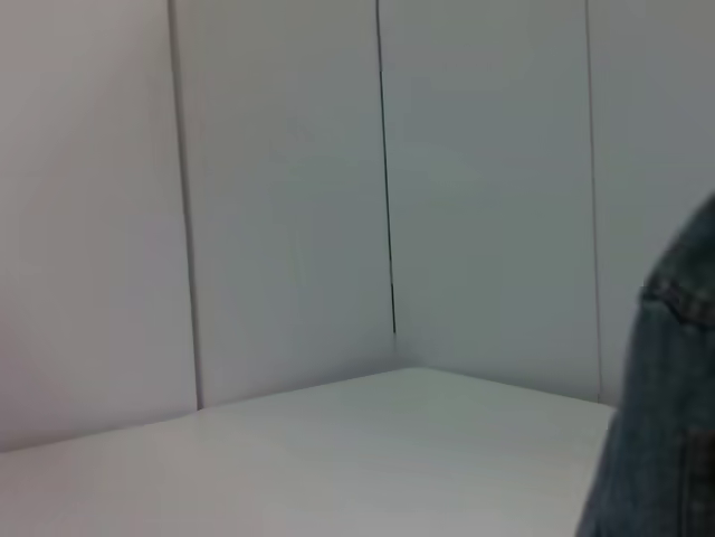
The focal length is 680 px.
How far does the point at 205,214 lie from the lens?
927 mm

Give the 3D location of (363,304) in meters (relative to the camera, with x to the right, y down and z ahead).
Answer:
(0.024, 0.052, 1.098)

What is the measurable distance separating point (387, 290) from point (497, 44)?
1.354ft

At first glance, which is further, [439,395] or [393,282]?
[393,282]

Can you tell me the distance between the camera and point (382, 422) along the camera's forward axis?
2.605 feet

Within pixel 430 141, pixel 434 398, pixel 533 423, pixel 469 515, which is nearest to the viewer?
pixel 469 515

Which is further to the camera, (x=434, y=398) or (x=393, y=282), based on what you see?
(x=393, y=282)

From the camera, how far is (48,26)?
2.629 feet

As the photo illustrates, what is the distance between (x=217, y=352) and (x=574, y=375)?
0.484 m

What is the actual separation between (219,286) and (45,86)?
0.327 m

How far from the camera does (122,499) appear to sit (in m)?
0.600

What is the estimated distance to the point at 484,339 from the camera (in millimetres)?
1021

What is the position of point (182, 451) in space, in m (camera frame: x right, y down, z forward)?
(-0.177, 0.191, 0.730)

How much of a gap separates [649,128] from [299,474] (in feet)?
1.832

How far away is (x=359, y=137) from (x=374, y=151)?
38 mm

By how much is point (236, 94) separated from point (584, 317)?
1.820 ft

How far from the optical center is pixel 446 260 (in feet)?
3.472

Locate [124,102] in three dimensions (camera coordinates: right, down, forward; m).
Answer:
(-0.281, -0.214, 0.861)

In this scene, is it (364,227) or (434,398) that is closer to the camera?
(434,398)

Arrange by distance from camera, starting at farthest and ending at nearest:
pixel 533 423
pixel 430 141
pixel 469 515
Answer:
pixel 430 141 → pixel 533 423 → pixel 469 515

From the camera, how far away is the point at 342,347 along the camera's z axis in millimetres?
1075

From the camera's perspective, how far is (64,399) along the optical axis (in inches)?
32.64

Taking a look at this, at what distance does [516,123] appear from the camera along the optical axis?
93.9 cm
